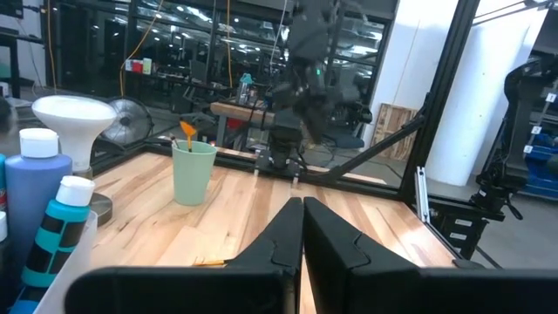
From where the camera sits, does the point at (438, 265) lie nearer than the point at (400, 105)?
Yes
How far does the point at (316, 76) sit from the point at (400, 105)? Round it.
Best guess: 444 cm.
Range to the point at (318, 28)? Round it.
The point at (318, 28) sits about 45 cm away.
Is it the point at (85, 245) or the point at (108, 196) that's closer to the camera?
It looks like the point at (85, 245) is nearer.
